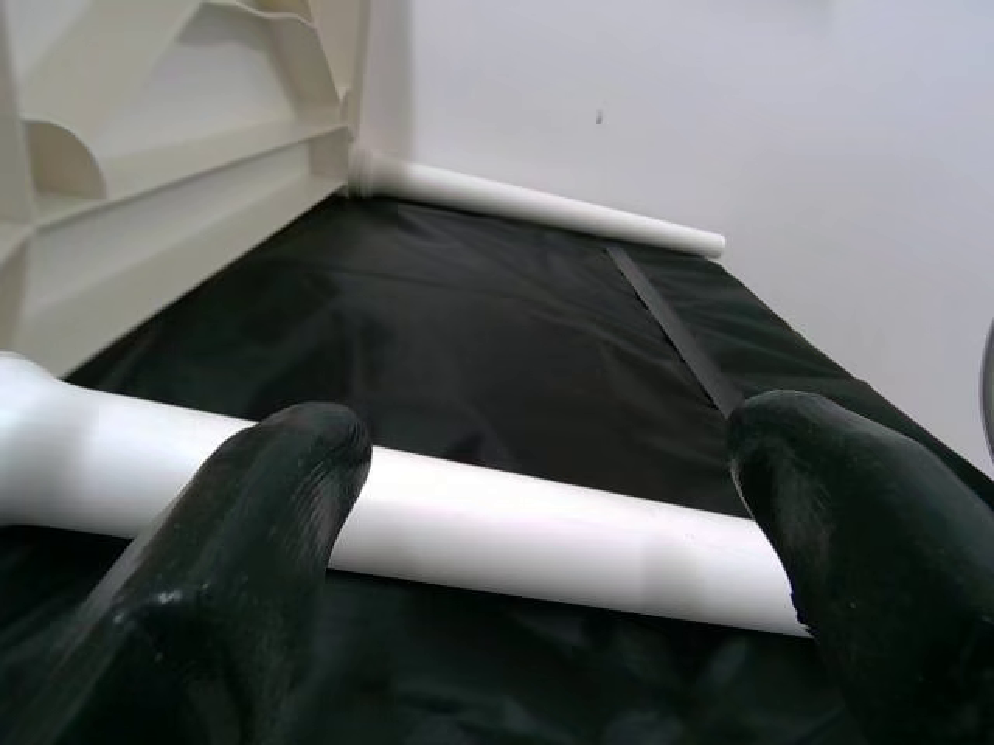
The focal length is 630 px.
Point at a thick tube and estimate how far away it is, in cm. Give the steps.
Location: (375, 174)
Opposite edges: (350, 170), (724, 244)
Apparent size = sqrt((724 - 350)^2 + (244 - 170)^2) = 381 px
Actual size: about 37.0 cm
Depth = focal length * actual size / apparent size = 630 * 37.0 / 381 = 61.2 cm
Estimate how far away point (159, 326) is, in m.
0.268
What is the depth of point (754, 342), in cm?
40.4
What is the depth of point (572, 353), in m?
0.331
